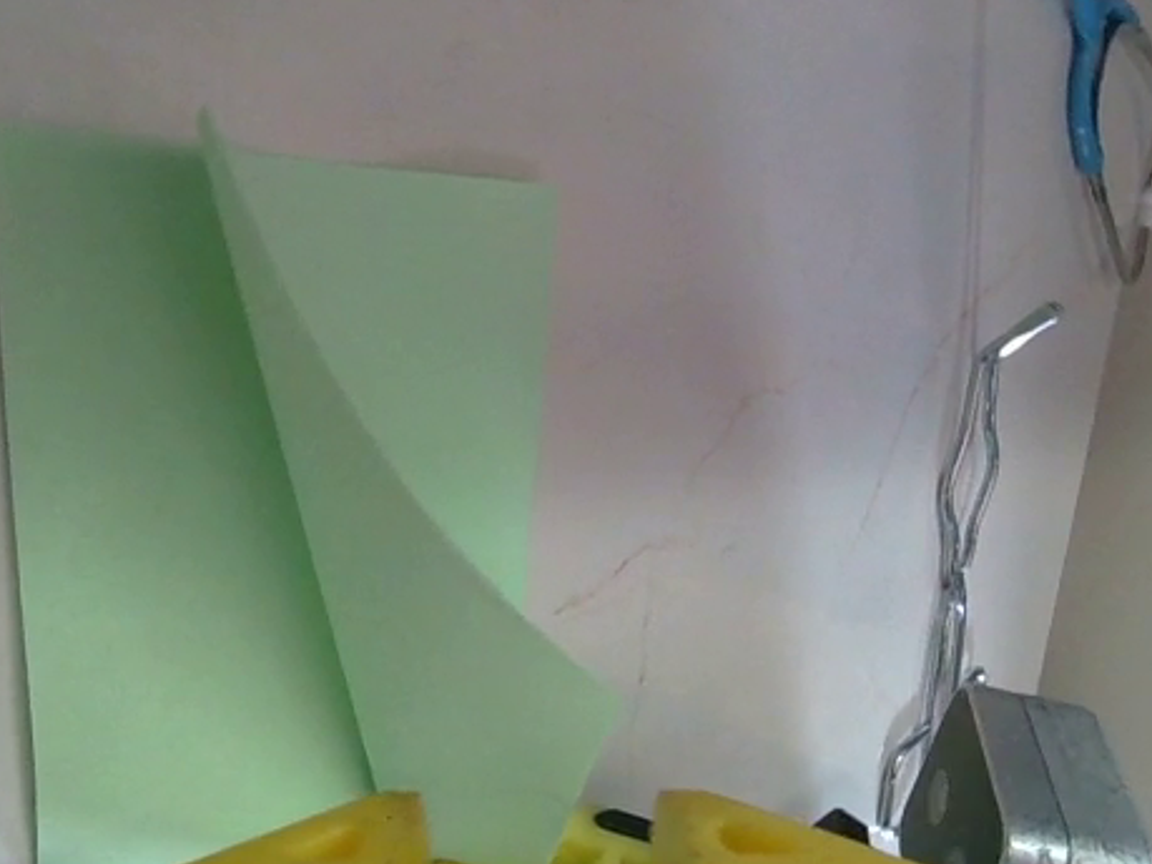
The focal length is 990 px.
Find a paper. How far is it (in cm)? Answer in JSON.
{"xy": [189, 702], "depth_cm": 15.0}
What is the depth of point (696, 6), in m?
0.21
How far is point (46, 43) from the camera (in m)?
0.12
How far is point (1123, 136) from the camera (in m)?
0.49
